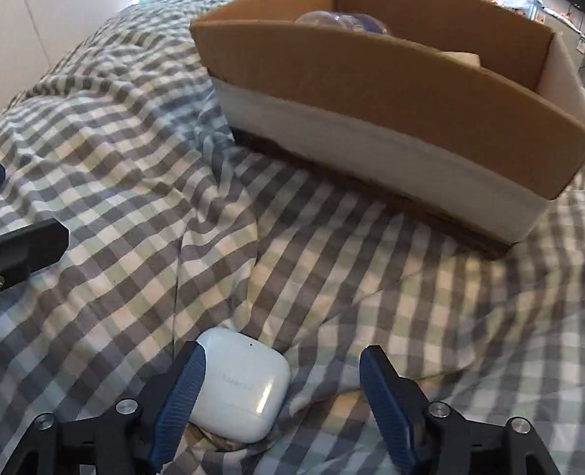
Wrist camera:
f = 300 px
Input: The spot at pixel (225,38) — depth? Measure in mm. Leave out the unit.
Output: 138
Input: Between the spot at pixel (331,397) and the spot at pixel (226,455), how far is it? Measure in mm. Leave out the unit.
Output: 56
Input: What is the distance between the spot at pixel (454,223) and the spot at pixel (225,38), measured point to point? Measure in mm. Leave out the unit.
Output: 167
Input: Depth check: is the spot at pixel (454,223) in front of the spot at pixel (331,397) from the camera's point of view? Answer yes or no.
Output: no
